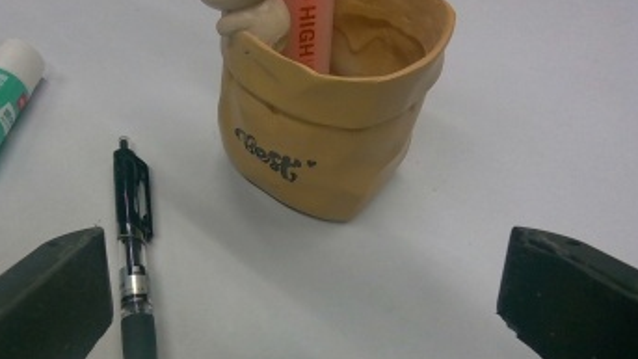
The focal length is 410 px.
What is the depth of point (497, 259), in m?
0.17
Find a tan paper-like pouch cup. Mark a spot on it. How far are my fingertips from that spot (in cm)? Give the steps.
Where the fingertips would meet: at (297, 238), depth ≈ 11.2 cm
Tan paper-like pouch cup: at (317, 127), depth ≈ 13.2 cm
Forward = object depth − fingertip depth = 13.2 − 11.2 = 2.0 cm
Right of the fingertips ≈ 0.8 cm
Down from the fingertips ≈ -3.5 cm
Total distance = √(forward² + right² + down²) = √(2.0² + 0.8² + (-3.5)²) = 4.1 cm
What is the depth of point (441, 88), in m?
0.22
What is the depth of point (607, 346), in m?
0.06
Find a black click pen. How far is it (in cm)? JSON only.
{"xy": [131, 168], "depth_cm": 18.7}
